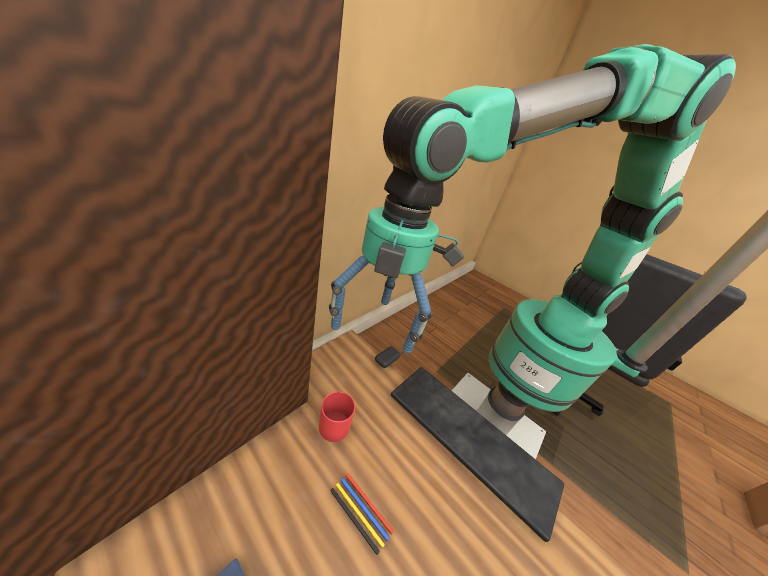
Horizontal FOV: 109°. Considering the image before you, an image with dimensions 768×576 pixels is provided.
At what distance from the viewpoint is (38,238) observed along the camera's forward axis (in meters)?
0.265

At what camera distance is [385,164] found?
153.8cm

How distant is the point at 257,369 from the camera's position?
591mm

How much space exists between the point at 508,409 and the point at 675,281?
1.062 m

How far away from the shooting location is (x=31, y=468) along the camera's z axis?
364 mm

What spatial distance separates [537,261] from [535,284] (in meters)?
0.279

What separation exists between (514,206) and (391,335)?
213.8 centimetres

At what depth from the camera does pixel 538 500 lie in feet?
2.349

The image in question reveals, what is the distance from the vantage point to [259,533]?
57.0cm

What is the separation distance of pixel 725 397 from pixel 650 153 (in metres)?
3.405

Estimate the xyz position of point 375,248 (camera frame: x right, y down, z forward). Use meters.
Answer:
(-0.011, -0.052, 0.359)

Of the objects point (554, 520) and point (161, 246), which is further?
point (554, 520)

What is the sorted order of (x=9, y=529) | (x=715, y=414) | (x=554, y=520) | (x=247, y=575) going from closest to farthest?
(x=9, y=529), (x=247, y=575), (x=554, y=520), (x=715, y=414)

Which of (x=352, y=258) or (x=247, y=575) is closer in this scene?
(x=247, y=575)

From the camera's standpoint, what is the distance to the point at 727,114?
1.999 meters

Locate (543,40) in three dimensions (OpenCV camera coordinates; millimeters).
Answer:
(1229, -1907, 2099)

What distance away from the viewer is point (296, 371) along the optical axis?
0.705 metres

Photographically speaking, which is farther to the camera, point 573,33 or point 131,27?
point 573,33

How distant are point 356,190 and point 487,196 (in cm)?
192.6

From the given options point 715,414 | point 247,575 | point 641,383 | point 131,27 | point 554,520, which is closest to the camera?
point 131,27

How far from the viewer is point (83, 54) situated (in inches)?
9.07

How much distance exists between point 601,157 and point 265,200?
322.4 cm

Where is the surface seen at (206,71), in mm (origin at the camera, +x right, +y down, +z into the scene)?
(-190, -231, 291)
